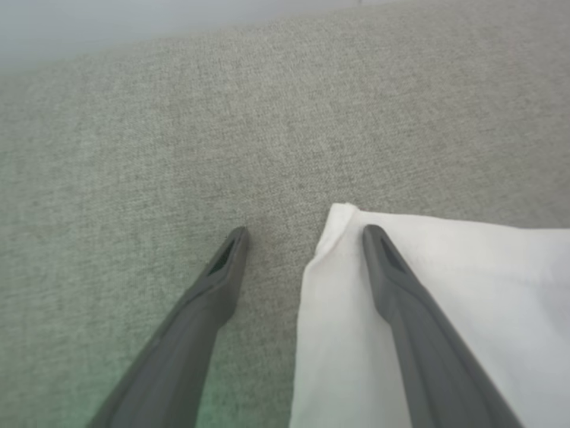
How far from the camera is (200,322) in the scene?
7.3 cm

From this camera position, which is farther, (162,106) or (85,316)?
(162,106)

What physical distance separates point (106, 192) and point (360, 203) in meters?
0.105

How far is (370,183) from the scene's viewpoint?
12.1cm

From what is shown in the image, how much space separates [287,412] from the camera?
92 mm

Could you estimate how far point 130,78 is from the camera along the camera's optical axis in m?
0.140

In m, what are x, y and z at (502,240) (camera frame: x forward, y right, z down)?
(0.101, 0.081, 0.010)

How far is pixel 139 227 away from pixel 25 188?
5.3 cm

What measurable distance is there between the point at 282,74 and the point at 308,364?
12.5cm

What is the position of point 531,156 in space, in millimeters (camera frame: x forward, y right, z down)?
(123, 113, -27)

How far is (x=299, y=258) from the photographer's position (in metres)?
0.106

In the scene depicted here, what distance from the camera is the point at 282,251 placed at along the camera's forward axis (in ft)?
0.357

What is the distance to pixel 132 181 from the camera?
0.124 m

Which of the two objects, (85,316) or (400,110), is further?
(400,110)

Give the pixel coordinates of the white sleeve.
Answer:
(487, 297)

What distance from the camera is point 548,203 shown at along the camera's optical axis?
115 millimetres
